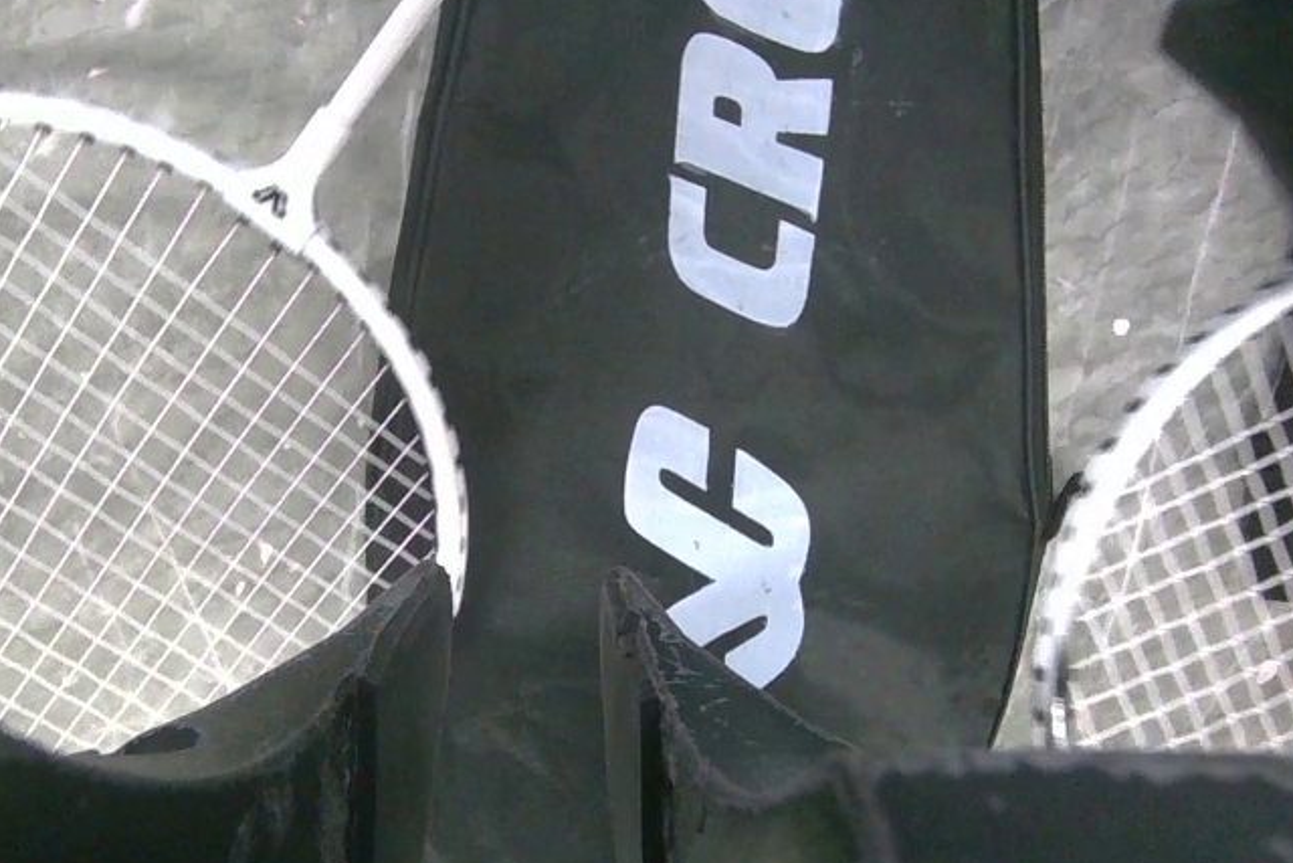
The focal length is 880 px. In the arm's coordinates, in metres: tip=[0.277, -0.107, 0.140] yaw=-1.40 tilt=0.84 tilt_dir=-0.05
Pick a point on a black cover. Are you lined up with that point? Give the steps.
Black cover: at (821, 411)
Where the gripper would land if it went straight down: (446, 501)
Offset right in the picture: about 0.125 m
Offset up in the picture: about 0.028 m
Picture right, in the arm's axes = (cos(yaw), sin(yaw)) = (cos(-1.40), sin(-1.40)) = (0.170, -0.985)
Picture up, in the arm's axes = (-sin(yaw), cos(yaw)) = (0.985, 0.170)
Move = offset right * picture right + offset up * picture up = 0.125 * (0.170, -0.985) + 0.028 * (0.985, 0.170) = (0.049, -0.118) m
Goal = tip + move = (0.277, -0.107) + (0.049, -0.118) = (0.326, -0.225) m
Length of the move = sqrt(0.049^2 + (-0.118)^2) = 0.128 m
Lined up (within 0.02 m)? 0.128 >= 0.02, so no
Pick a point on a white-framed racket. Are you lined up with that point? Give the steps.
White-framed racket: at (81, 461)
Where the gripper would land if it went straight down: (446, 501)
Offset right in the picture: about -0.105 m
Offset up in the picture: about 0.013 m
Picture right, in the arm's axes = (cos(yaw), sin(yaw)) = (cos(-1.40), sin(-1.40)) = (0.170, -0.985)
Picture up, in the arm's axes = (-sin(yaw), cos(yaw)) = (0.985, 0.170)
Move = offset right * picture right + offset up * picture up = -0.105 * (0.170, -0.985) + 0.013 * (0.985, 0.170) = (-0.005, 0.106) m
Goal = tip + move = (0.277, -0.107) + (-0.005, 0.106) = (0.272, -0.001) m
Length of the move = sqrt((-0.005)^2 + 0.106^2) = 0.106 m
Lined up (within 0.02 m)? 0.106 >= 0.02, so no
